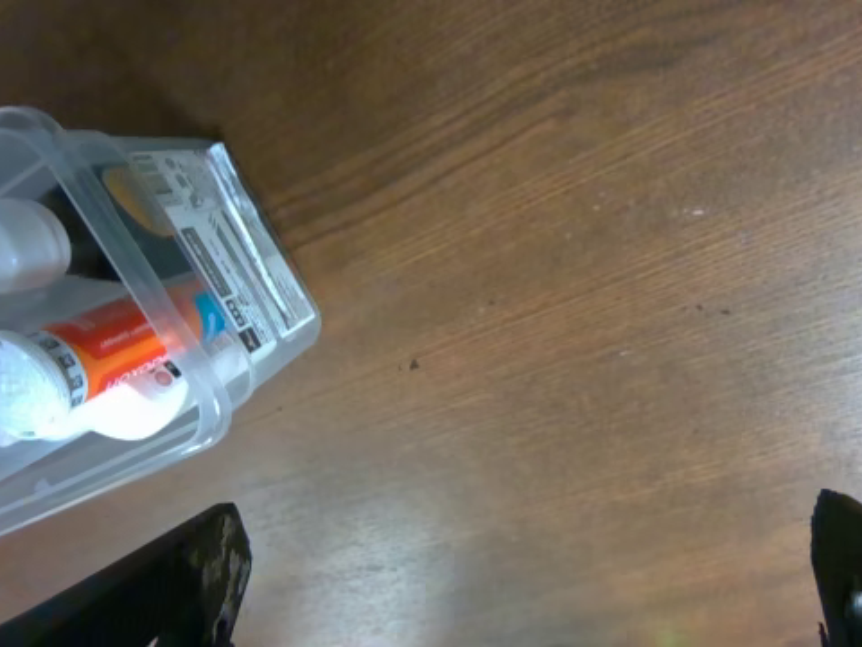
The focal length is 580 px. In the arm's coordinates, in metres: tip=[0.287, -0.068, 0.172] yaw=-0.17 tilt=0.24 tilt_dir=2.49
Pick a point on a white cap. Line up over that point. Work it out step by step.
White cap: pixel (6, 252)
Spot straight below the gripper: (594, 276)
Gap right in the picture ≈ -0.184 m
Gap up in the picture ≈ 0.024 m
Picture right, in the arm's axes = (cos(yaw), sin(yaw)) = (cos(-0.17), sin(-0.17)) = (0.986, -0.169)
Picture up, in the arm's axes = (-sin(yaw), cos(yaw)) = (0.169, 0.986)
Move = gap right * picture right + gap up * picture up = -0.184 * (0.986, -0.169) + 0.024 * (0.169, 0.986) = (-0.177, 0.055) m
Goal = tip + move = (0.287, -0.068) + (-0.177, 0.055) = (0.110, -0.013) m
Length of the move = sqrt((-0.177)^2 + 0.055^2) = 0.185 m
Lined up already (within 0.02 m)? 0.185 >= 0.02, so no
